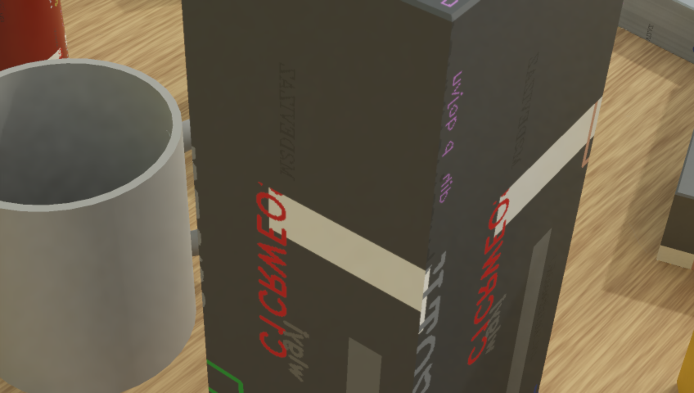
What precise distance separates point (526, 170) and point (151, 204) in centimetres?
14.6

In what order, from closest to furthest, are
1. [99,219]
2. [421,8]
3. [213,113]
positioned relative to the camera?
[421,8]
[213,113]
[99,219]

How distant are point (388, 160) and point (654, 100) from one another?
35.3 cm

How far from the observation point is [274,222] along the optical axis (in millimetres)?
271

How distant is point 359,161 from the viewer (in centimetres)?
24.1

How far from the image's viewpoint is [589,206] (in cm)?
50.0

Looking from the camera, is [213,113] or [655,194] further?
[655,194]

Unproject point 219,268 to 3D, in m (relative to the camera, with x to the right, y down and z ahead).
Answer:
(-0.032, 0.018, 0.296)

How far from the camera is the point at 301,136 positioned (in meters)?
0.249

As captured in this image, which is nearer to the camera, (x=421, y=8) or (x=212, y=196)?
(x=421, y=8)

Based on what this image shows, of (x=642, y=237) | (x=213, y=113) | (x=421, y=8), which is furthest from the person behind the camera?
(x=642, y=237)

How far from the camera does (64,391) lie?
411mm

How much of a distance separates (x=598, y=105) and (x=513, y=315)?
60mm

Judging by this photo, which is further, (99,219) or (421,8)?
(99,219)

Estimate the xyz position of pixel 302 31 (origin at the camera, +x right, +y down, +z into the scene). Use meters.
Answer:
(-0.009, -0.032, 0.231)

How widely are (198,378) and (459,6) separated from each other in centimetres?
24.7

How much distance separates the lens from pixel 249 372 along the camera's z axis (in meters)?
0.315

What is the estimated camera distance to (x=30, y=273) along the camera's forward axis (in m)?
0.372

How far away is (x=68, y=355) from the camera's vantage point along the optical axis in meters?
0.398

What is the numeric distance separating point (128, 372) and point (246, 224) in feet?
0.506

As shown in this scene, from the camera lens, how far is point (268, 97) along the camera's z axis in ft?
0.815

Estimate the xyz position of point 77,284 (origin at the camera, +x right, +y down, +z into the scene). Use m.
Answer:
(-0.086, 0.028, 0.377)

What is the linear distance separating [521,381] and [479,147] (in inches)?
5.04
